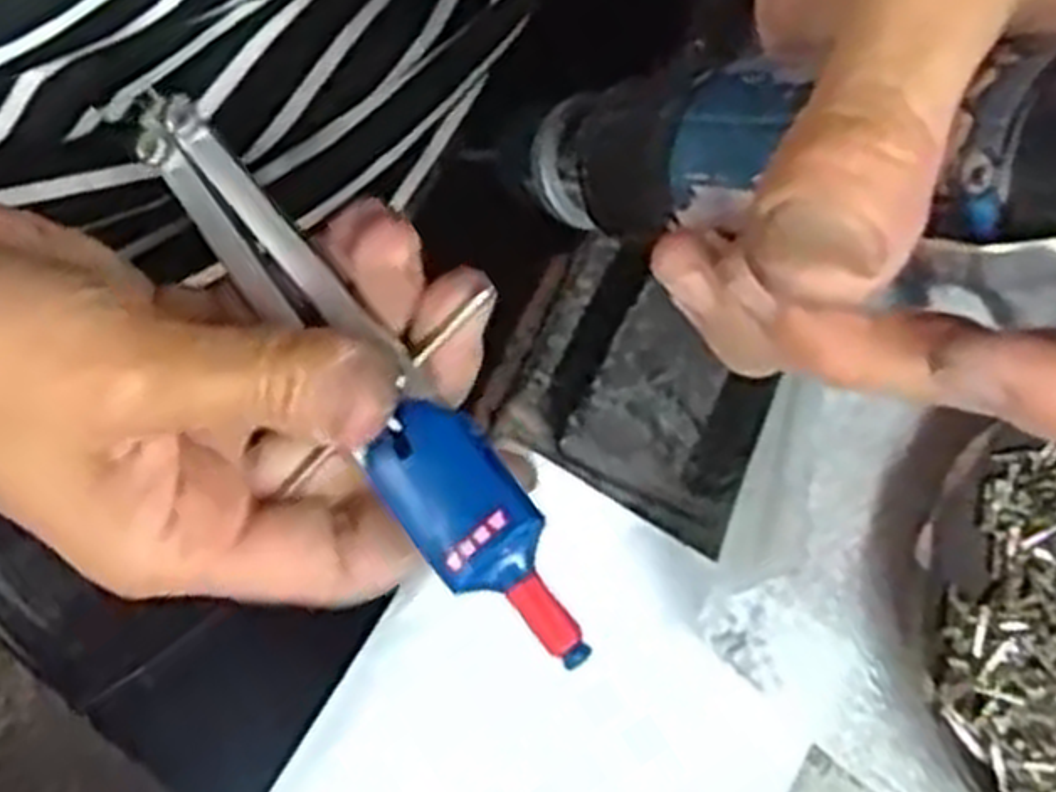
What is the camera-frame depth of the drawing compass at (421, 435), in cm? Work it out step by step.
Edge pixels: (150, 100), (584, 666)
True span across the line of sight ≈ 14.4 cm
Span in the image = √((584 − 150)² + (666 − 100)²) = 713 px
Focal length ≈ 1350 px
Distance from the camera = focal length × true span / span in the image = 1350 × 14.4 / 713 = 27.3 cm
